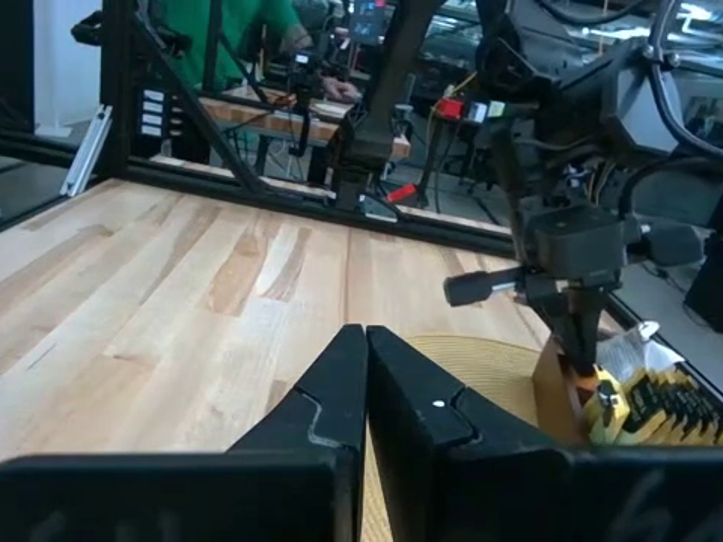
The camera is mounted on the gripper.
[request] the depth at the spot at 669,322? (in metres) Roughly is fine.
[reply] roughly 2.77 metres
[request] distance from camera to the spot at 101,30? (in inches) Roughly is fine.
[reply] roughly 24 inches
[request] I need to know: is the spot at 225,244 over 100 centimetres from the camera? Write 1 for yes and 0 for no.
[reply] 0
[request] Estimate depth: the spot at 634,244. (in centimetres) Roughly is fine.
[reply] roughly 36 centimetres
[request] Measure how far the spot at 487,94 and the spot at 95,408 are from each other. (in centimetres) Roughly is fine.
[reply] roughly 36 centimetres
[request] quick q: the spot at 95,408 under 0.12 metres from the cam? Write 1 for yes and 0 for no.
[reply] 0
